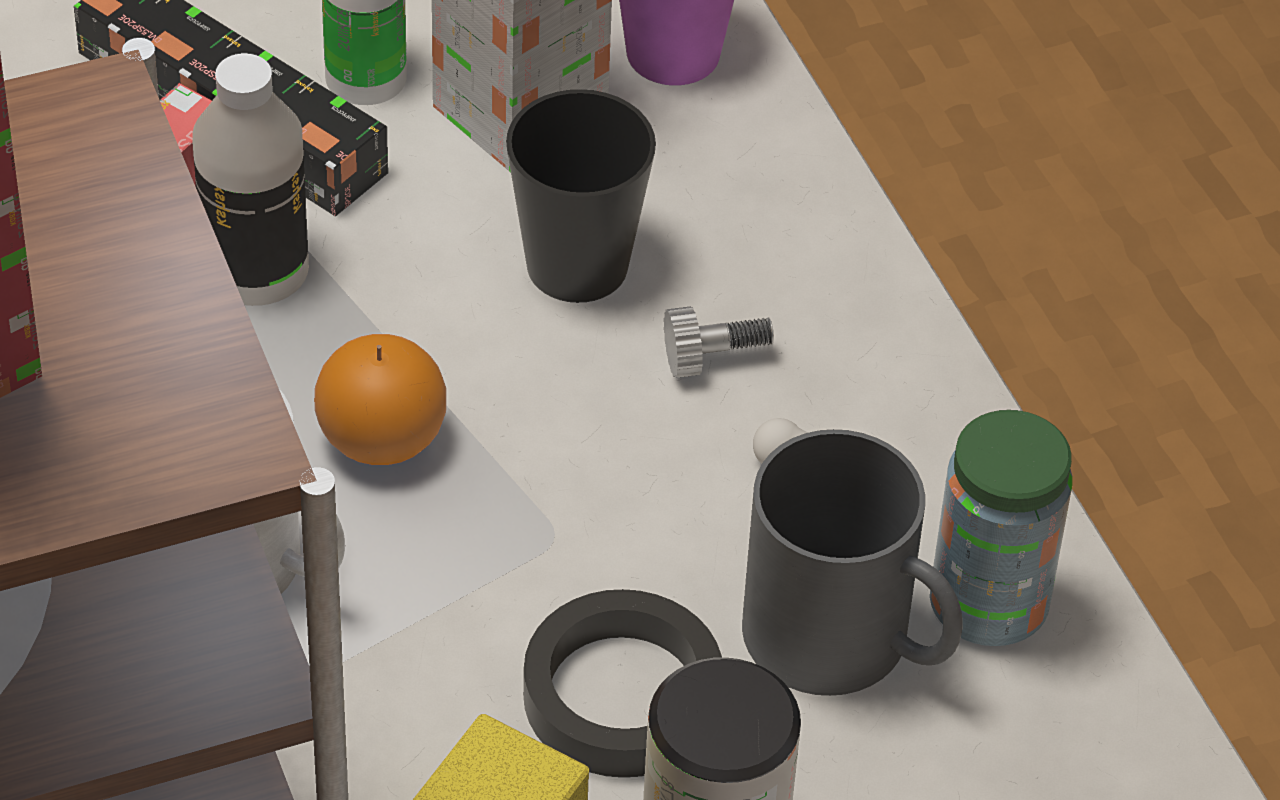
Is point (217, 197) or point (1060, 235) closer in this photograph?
point (217, 197)

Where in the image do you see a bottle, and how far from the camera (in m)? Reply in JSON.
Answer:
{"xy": [253, 181], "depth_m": 2.096}

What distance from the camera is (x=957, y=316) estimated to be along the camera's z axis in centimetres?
218.4

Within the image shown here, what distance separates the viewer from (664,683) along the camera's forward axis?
6.154 feet

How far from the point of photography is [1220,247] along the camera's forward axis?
3.336m

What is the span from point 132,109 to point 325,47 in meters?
0.661

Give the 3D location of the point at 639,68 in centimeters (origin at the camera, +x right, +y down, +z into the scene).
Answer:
(0.0, -19.8, 229.7)

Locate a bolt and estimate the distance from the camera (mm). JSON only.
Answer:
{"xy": [707, 338], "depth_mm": 2134}

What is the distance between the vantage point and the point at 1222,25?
3.516 metres

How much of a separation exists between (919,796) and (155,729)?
51.5 cm

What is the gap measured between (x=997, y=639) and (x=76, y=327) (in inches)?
25.96

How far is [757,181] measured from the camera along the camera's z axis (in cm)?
224.8

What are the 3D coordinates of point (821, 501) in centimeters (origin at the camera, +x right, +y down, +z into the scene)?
(9.5, 5.3, 202.0)

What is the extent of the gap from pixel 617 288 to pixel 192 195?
635 millimetres

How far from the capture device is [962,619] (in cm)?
201.7

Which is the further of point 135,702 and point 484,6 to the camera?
point 484,6

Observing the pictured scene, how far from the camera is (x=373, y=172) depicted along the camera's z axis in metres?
2.227

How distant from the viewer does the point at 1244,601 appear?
3.084 m

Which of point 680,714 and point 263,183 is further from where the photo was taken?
point 263,183
